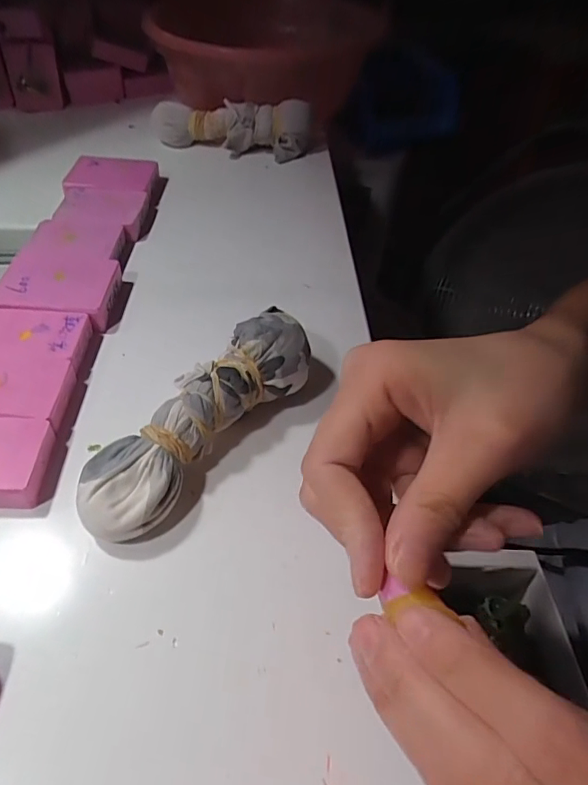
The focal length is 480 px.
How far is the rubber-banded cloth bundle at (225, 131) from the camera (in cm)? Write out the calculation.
Edges: (154, 131), (312, 130)
True size ≈ 16.7 cm
Size in pixels = √((312 - 154)² + (131 - 130)²) = 158 px
Distance = focal length · true size / size in pixels = 480 · 16.7 / 158 = 50.7 cm
